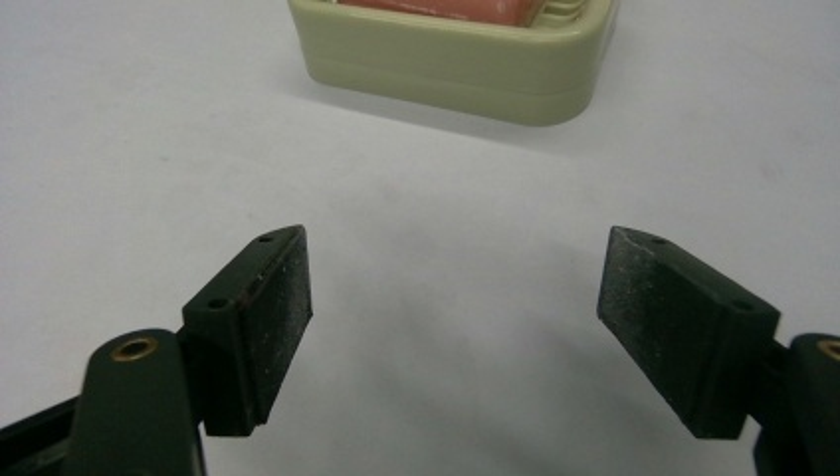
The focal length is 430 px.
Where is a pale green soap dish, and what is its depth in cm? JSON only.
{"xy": [508, 74], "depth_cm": 14.4}
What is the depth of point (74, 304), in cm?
13.8
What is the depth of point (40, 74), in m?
0.22
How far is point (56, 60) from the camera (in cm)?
22.3
